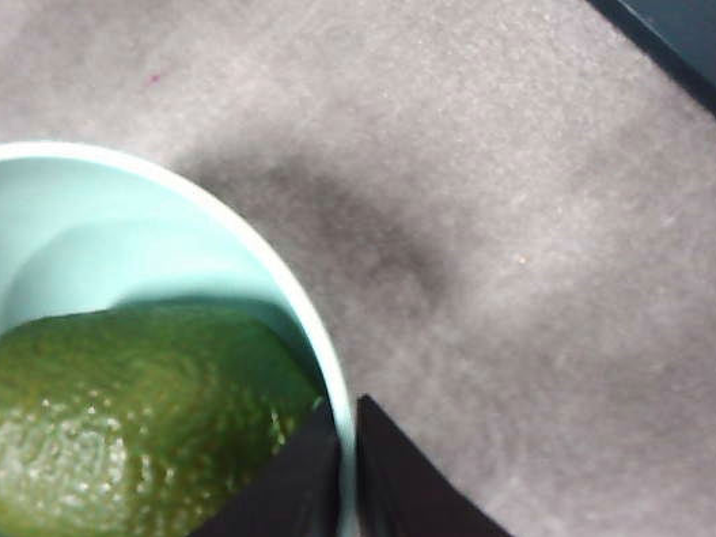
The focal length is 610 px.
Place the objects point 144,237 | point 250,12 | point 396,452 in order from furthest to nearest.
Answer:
point 250,12 → point 144,237 → point 396,452

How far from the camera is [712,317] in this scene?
146mm

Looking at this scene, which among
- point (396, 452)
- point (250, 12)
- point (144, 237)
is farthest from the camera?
point (250, 12)

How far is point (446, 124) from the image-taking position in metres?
0.16

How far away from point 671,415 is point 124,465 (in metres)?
0.12

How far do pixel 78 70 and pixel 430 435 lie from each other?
0.14 m

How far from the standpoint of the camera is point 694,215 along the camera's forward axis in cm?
14.7

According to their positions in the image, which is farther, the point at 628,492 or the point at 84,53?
the point at 84,53

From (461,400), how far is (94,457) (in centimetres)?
8.6

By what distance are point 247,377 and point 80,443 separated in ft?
0.11

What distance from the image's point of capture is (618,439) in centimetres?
14.9

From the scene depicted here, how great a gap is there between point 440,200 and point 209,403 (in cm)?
7.6

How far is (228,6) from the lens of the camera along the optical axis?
16.4cm

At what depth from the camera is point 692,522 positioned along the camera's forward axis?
0.482ft

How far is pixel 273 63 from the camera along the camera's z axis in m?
0.16

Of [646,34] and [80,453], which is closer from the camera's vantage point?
[80,453]

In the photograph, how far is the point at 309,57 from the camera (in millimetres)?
161

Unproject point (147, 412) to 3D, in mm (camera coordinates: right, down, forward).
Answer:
(-39, 27, 112)

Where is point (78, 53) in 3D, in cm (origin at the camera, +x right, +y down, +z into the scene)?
(-7.9, -6.0, 17.1)

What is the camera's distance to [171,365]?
11.8 cm

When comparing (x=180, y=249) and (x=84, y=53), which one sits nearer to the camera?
(x=180, y=249)

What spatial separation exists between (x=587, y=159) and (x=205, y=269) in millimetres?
96

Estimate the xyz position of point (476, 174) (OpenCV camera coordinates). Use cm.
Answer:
(3.0, -2.4, 15.5)
